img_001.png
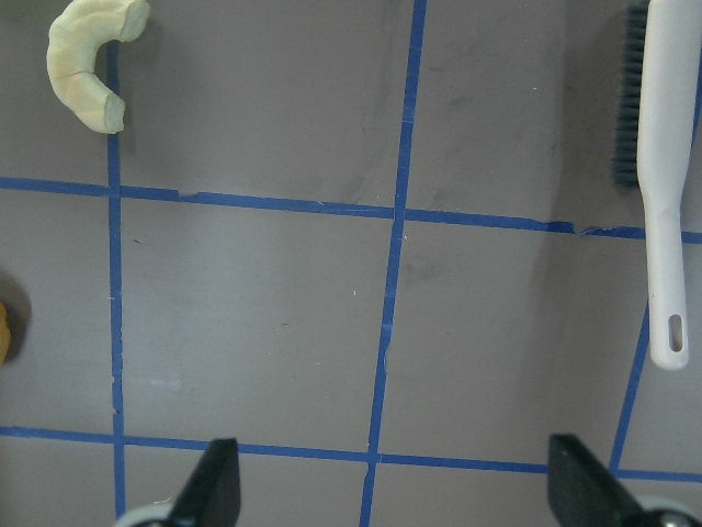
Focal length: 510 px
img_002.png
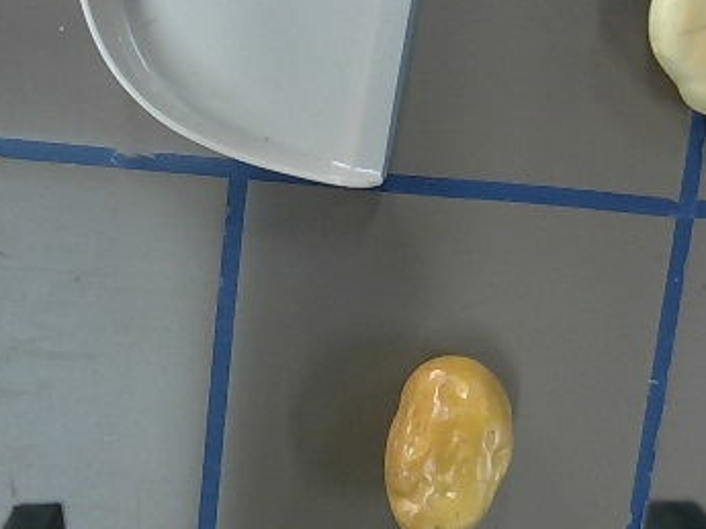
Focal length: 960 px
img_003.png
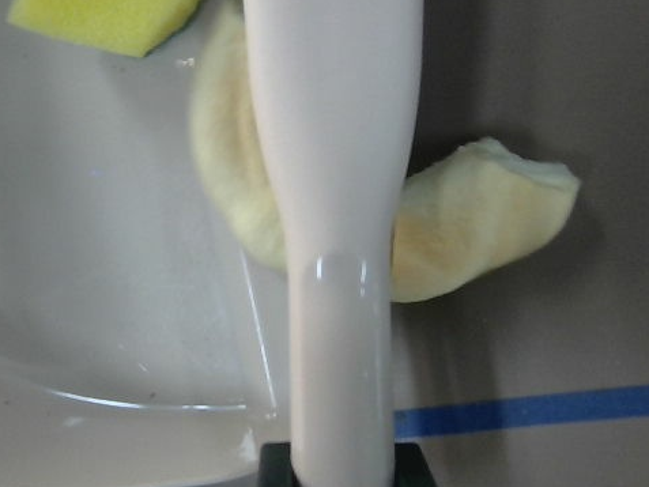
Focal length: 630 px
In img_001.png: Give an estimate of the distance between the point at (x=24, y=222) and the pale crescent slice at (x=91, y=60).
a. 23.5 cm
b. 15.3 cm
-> b. 15.3 cm
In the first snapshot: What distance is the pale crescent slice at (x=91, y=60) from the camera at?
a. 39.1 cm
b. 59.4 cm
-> a. 39.1 cm
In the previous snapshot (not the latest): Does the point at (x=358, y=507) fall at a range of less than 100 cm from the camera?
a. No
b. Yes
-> b. Yes
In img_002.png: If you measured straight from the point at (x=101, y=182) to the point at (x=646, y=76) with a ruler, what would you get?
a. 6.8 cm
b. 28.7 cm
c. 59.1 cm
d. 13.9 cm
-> b. 28.7 cm
